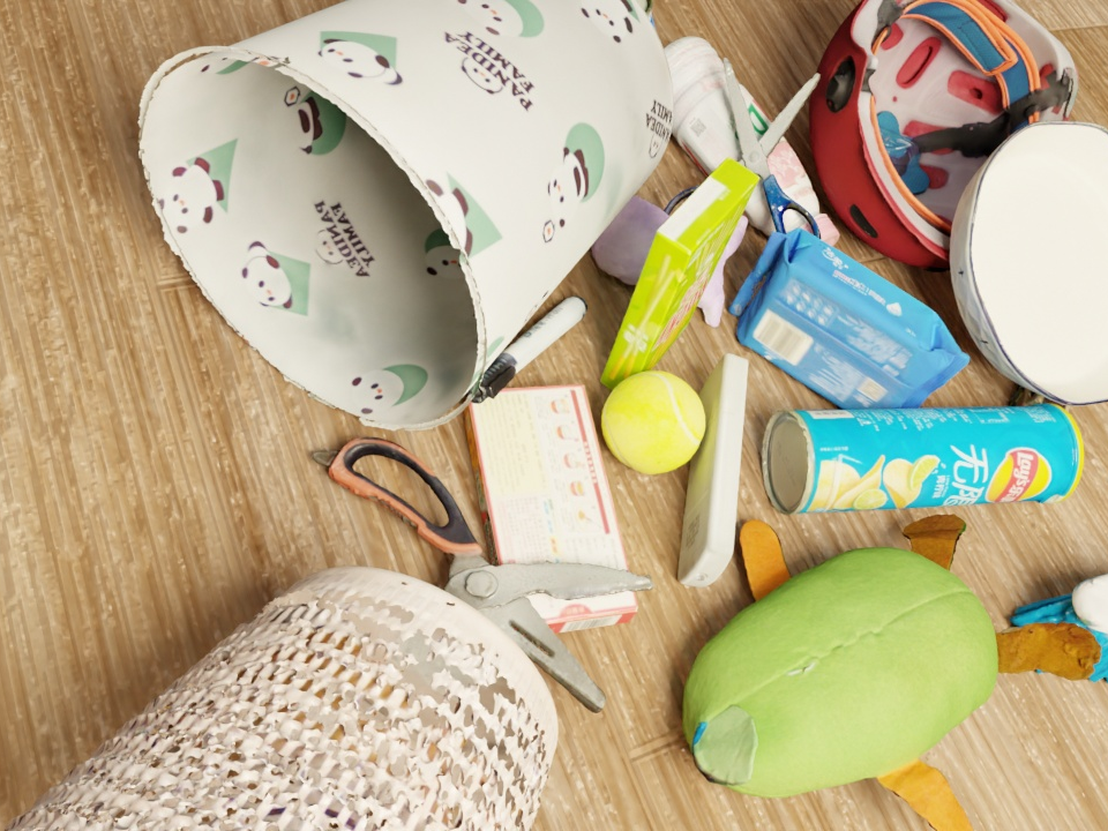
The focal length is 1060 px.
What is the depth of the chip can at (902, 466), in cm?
71.6
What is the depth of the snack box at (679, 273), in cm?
67.3
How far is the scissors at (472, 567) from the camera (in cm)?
58.9
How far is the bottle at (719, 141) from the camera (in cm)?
82.1
